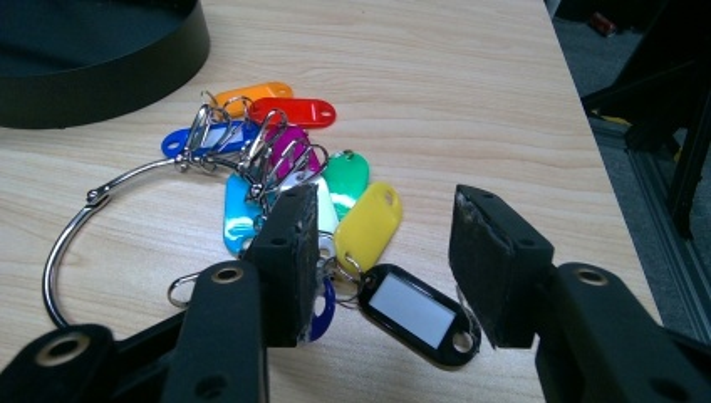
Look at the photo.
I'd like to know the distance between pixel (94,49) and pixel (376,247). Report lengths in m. 0.229 m
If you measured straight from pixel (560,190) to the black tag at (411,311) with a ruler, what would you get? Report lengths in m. 0.108 m
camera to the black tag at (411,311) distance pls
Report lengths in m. 0.134 m
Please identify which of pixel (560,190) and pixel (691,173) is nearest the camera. Pixel (560,190)
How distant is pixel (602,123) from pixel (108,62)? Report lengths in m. 1.469 m
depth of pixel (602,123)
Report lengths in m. 1.254 m
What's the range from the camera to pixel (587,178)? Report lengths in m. 0.190 m
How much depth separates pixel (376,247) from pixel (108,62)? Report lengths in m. 0.031 m
